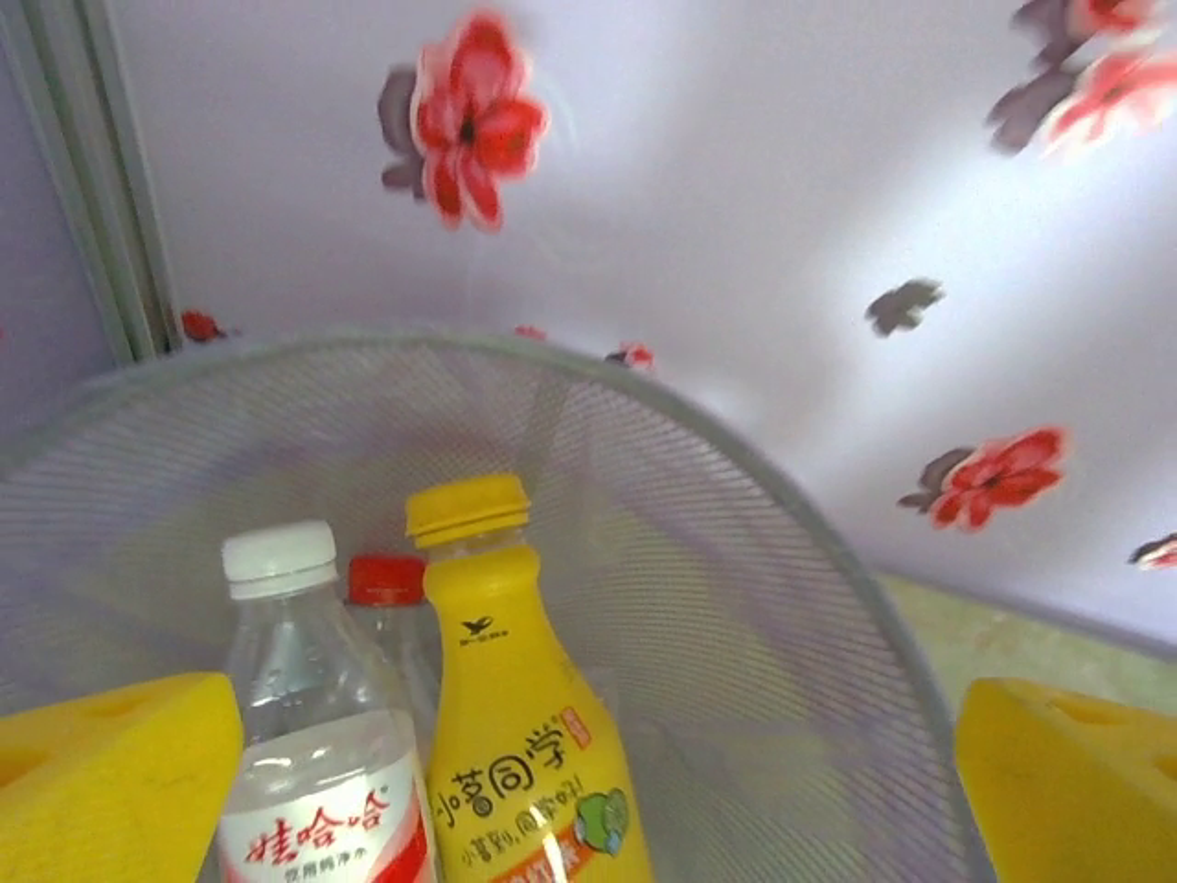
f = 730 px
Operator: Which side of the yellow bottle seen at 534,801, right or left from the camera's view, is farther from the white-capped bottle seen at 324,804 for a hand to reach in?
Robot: Right
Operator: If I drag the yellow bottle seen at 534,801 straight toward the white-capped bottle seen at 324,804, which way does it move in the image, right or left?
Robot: Left
